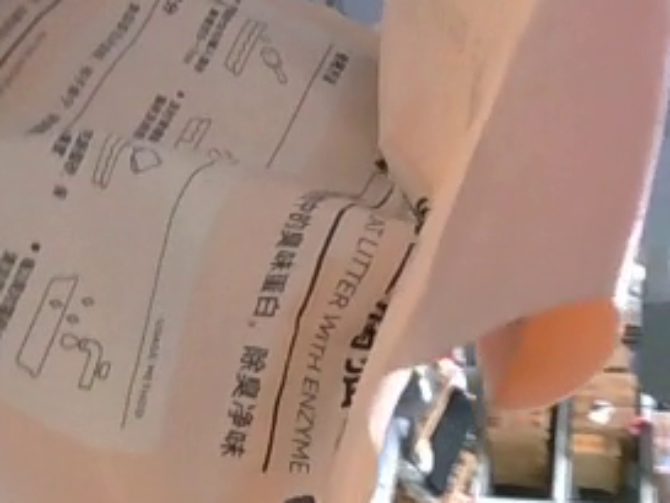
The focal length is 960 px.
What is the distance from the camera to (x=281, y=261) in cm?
19.4

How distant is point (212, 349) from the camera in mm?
185

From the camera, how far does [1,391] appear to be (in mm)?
187

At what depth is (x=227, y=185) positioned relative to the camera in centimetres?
21.2

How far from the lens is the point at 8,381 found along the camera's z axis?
0.188m
